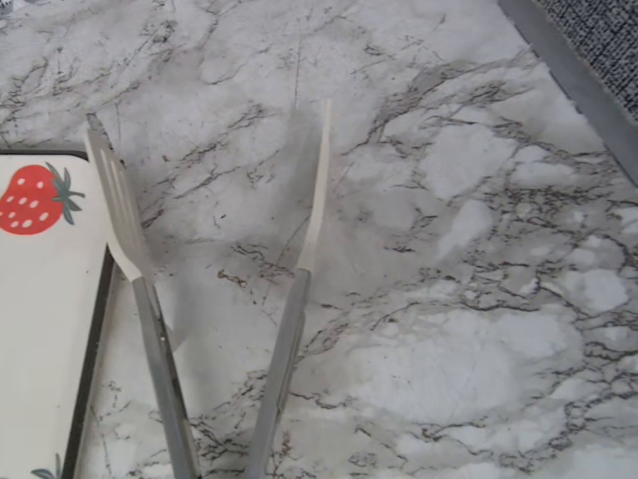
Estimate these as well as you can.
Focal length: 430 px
What is the Euclidean distance between the spot at pixel (57, 287) and the spot at pixel (413, 56)? Measure in mm. No need to be exact. Number only.

275

What's the range from the camera to the spot at pixel (174, 365)? Measure in mm. No need to be exact. Number only.

203

At what distance from the camera does the spot at pixel (264, 296) appear? Measure in mm. No need to be exact. Number only.

249

